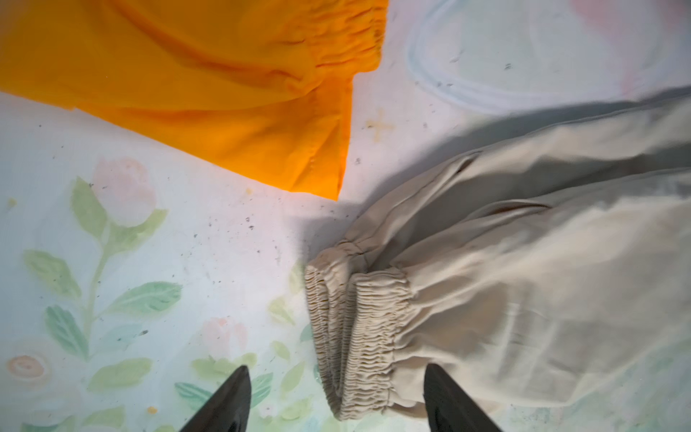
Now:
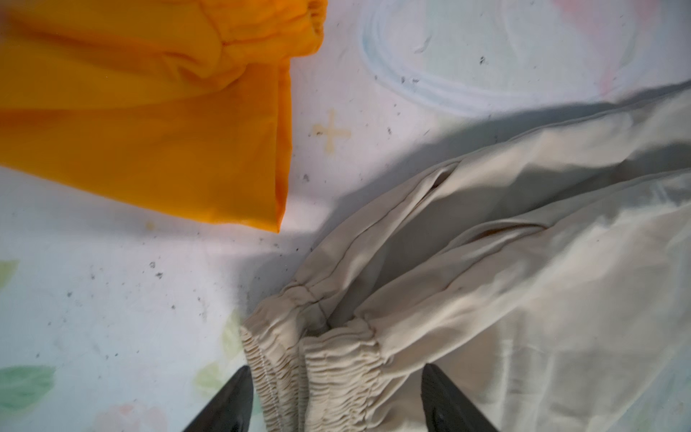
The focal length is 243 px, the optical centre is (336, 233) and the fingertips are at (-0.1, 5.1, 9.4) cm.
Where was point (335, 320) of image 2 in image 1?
[375, 268]
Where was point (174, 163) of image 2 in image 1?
[270, 147]
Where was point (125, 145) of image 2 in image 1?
[241, 133]
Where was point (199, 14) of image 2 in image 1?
[305, 49]
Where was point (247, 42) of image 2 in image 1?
[331, 65]
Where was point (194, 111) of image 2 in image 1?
[285, 111]
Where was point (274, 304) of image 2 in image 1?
[332, 252]
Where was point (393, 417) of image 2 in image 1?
[415, 343]
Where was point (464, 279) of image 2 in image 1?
[476, 241]
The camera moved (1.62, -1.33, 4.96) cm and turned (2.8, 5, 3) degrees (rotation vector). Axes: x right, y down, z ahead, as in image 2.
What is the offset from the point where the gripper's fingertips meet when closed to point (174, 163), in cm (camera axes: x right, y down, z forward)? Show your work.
In image 1: (270, 147)
Lens distortion: small
With the camera's turn undone = (270, 147) rotated by (-2.8, -5, -3) degrees = (244, 162)
Shift in x = 244 - 174 = 70 px
Pixels from centre = 244 - 336 = -92 px
Depth = (focal length * move right - pixels from centre * move ahead) / shift = (243 * 1.62 - (-92) * 4.96) / 70 = (393.66 - (-456.32)) / 70 = 849.98 / 70 = 12.1 cm
Right of the camera: about -8.1 cm
Down from the camera: about -3.3 cm
From the fingertips = (right, down, depth) - fingertips = (-8.1, -3.3, 12.1) - (-0.1, 5.1, 9.4) = (-8.0, -8.4, 2.7) cm
Would closing now pinch that exact spot? no
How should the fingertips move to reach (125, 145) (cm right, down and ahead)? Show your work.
In image 1: (241, 133)
Lens distortion: small
With the camera's turn undone = (241, 133) rotated by (-2.8, -5, -3) degrees = (213, 149)
Shift in x = 213 - 125 = 88 px
Pixels from centre = 213 - 336 = -123 px
Depth = (focal length * move right - pixels from centre * move ahead) / shift = (243 * 1.62 - (-123) * 4.96) / 88 = (393.66 - (-610.08)) / 88 = 1003.74 / 88 = 11.4 cm
Right of the camera: about -9.9 cm
Down from the camera: about -3.9 cm
From the fingertips = (right, down, depth) - fingertips = (-9.9, -3.9, 11.4) - (-0.1, 5.1, 9.4) = (-9.8, -9.0, 2.0) cm
Would closing now pinch that exact spot? no
